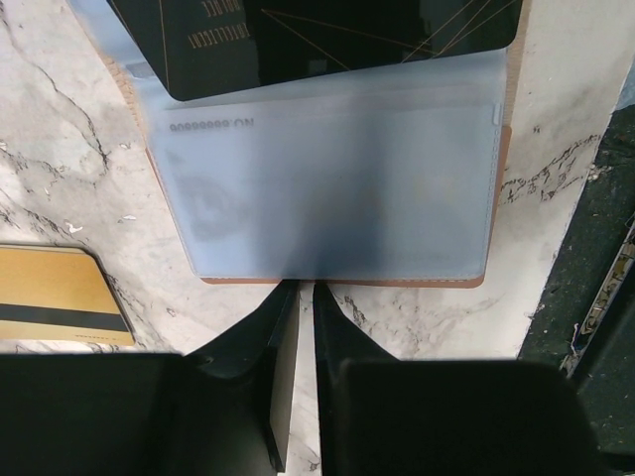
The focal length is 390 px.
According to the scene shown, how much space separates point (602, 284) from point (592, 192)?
4.5 cm

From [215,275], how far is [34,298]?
0.10m

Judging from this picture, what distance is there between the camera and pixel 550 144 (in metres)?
0.10

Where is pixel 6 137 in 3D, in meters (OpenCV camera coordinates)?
(-0.101, -0.034, 0.124)

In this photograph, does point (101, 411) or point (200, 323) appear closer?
point (101, 411)

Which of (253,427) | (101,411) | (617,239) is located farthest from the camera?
(617,239)

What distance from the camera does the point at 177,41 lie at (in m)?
0.09

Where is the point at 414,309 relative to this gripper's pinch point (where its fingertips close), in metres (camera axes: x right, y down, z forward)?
(0.043, 0.008, 0.004)

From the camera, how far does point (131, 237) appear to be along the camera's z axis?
146mm

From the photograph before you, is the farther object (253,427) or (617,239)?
(617,239)

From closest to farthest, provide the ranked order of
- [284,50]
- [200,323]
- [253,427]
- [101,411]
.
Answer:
1. [101,411]
2. [253,427]
3. [284,50]
4. [200,323]

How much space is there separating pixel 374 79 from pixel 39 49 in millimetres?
92

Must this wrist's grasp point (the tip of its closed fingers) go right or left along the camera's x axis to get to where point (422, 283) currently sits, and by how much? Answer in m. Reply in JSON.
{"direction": "right", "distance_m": 0.044}

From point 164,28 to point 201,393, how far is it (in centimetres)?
8.1

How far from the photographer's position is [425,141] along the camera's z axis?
0.10 meters

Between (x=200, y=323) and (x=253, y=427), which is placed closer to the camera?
(x=253, y=427)

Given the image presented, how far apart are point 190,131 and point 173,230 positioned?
4.8 centimetres

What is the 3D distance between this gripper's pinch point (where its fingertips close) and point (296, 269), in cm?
2.5

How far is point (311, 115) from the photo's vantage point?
0.10 meters

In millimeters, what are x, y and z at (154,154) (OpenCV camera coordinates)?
(-48, -26, 112)

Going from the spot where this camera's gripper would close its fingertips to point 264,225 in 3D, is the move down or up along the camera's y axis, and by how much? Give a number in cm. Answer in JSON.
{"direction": "up", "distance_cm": 2.4}

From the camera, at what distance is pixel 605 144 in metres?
0.12

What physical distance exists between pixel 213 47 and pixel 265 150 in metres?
0.03

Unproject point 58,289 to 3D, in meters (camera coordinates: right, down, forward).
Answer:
(-0.113, 0.020, 0.166)

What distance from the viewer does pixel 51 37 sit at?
10.3cm

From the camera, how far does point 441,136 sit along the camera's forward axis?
9.6 cm

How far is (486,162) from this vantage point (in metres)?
0.10
